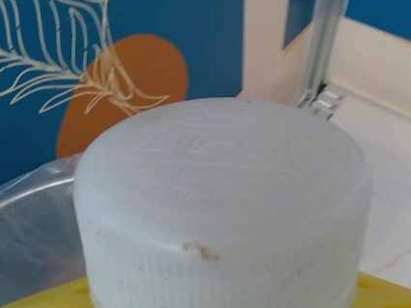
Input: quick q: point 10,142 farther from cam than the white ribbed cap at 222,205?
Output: yes
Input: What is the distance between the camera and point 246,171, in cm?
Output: Estimated at 6.2 cm.
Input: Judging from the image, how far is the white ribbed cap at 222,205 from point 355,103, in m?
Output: I get 0.689 m.
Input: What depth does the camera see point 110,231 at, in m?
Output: Point 110,231 sits about 0.053 m away.
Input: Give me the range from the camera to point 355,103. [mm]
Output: Close to 680 mm.
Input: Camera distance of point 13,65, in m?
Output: Somewhere near 0.238 m.
